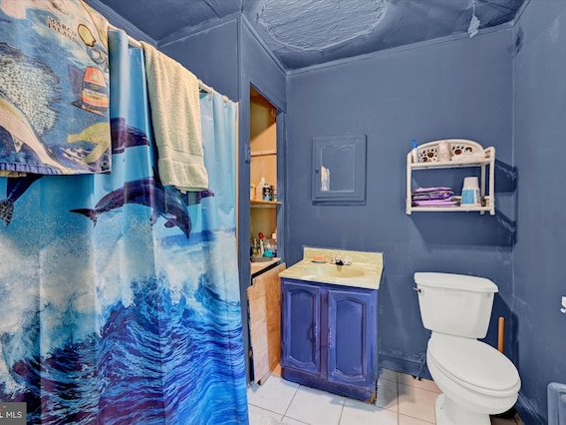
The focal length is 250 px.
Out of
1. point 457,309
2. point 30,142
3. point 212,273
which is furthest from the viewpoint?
point 457,309

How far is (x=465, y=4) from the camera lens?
158 cm

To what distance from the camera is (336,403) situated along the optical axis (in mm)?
1641

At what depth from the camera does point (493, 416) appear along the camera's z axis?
1.57m

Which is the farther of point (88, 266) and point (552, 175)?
point (552, 175)

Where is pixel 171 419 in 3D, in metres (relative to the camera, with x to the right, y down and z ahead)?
(-0.48, 0.89, 1.04)

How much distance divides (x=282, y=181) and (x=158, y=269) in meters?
1.46

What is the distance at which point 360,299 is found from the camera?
1.60 meters

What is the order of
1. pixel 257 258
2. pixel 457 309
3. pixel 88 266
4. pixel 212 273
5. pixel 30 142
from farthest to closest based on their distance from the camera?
1. pixel 257 258
2. pixel 457 309
3. pixel 212 273
4. pixel 88 266
5. pixel 30 142

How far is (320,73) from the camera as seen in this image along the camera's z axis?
7.28 ft

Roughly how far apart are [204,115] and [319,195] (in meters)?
1.23

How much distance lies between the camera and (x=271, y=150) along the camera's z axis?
7.56 ft

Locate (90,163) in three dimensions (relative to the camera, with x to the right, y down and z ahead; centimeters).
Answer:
(-61, -16, 76)

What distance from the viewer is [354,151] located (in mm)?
2114

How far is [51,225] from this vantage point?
75 centimetres

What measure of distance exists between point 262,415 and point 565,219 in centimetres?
195

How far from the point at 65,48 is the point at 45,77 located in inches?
4.5

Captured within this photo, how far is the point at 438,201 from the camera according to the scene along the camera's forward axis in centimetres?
178

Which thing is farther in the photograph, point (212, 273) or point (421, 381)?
point (421, 381)

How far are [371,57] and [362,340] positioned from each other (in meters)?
2.16

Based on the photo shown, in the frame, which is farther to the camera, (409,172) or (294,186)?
(294,186)

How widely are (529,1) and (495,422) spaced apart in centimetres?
253

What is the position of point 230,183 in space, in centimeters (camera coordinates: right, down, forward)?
(-31, -17, 144)
